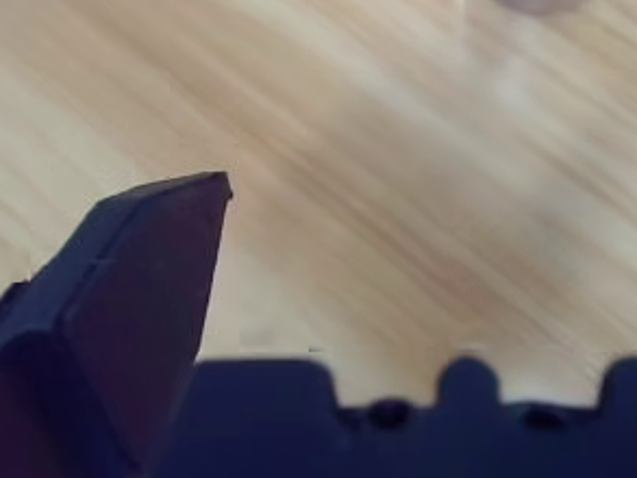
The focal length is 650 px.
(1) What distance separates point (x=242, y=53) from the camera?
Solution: around 27.0 cm
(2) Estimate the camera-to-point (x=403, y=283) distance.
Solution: around 24.3 cm
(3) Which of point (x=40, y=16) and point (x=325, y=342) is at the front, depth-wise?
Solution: point (x=325, y=342)
